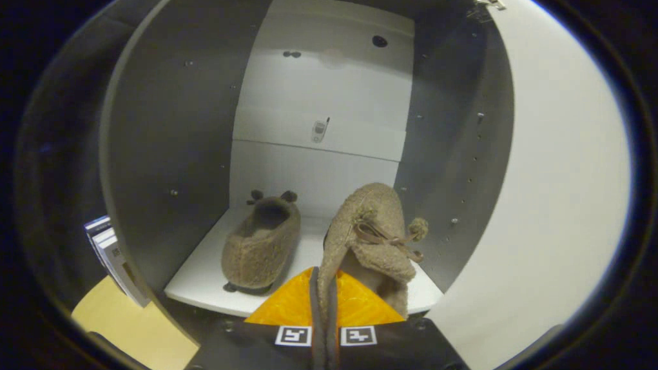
What distance separates the white bottom shelf at (200, 281) from the camera (cm)? Just the number.
=> 17.2
Which one is farther, camera-wise: the point at (343, 175) or the point at (209, 211)?
=> point at (343, 175)
How far into the scene is the point at (161, 249), counting from the camera (cm)? Just the number.
=> 15.4
How much farther than the point at (176, 247) is the point at (329, 183) from the camera (cm)? Just the number.
=> 23.2
The point at (329, 183) from the white bottom shelf at (200, 281), distance (cm)? Just the number.
=> 30.5
